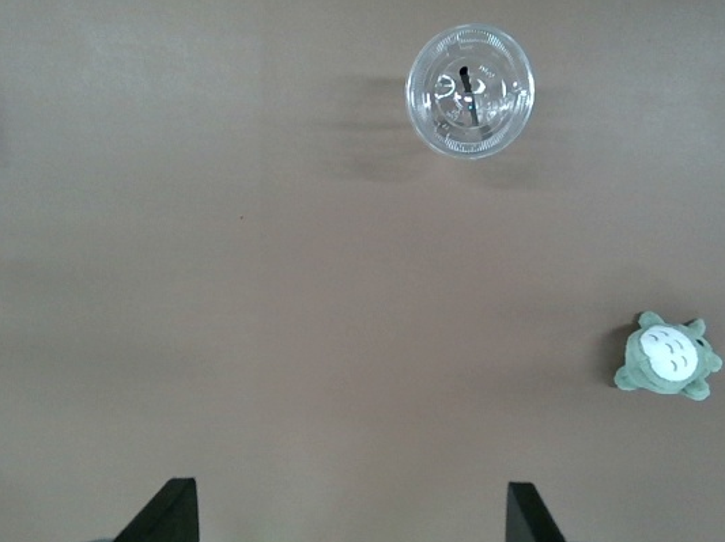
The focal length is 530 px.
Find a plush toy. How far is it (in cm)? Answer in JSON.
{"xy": [668, 356], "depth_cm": 54.4}
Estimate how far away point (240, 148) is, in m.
0.551
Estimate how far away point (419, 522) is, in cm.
67.1
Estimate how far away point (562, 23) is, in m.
0.518
